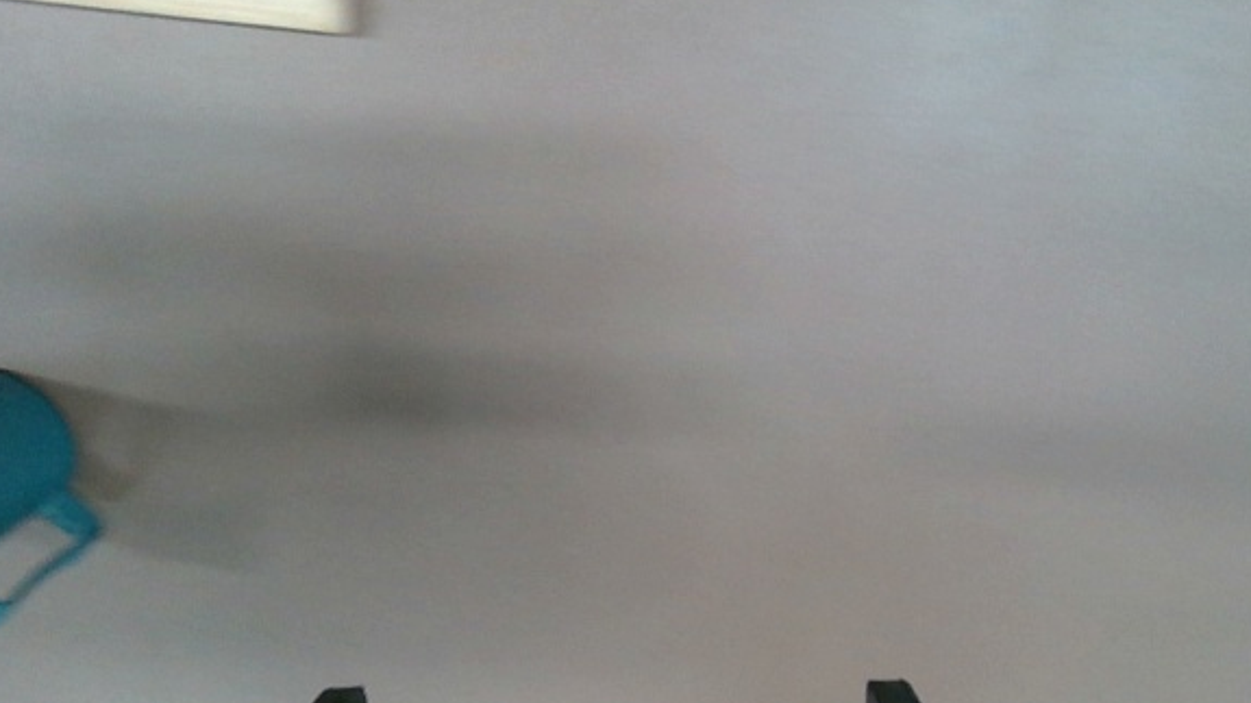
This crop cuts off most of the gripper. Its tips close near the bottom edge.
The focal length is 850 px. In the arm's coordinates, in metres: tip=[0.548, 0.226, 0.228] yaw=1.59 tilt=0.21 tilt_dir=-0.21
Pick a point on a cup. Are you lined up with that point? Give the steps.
Cup: at (14, 486)
Where the gripper would land: (669, 365)
Gap right in the picture ≈ -0.277 m
Gap up in the picture ≈ -0.037 m
Picture right, in the arm's axes = (cos(yaw), sin(yaw)) = (cos(1.59), sin(1.59)) = (-0.019, 1.000)
Picture up, in the arm's axes = (-sin(yaw), cos(yaw)) = (-1.000, -0.019)
Move = gap right × picture right + gap up × picture up = -0.277 × (-0.019, 1.000) + (-0.037) × (-1.000, -0.019) = (0.042, -0.276) m
Target = tip + move = (0.548, 0.226) + (0.042, -0.276) = (0.590, -0.050) m
Distance to move = √(0.042² + (-0.276)²) = 0.279 m
Lined up (within 0.02 m)? 0.279 ≥ 0.02, so no
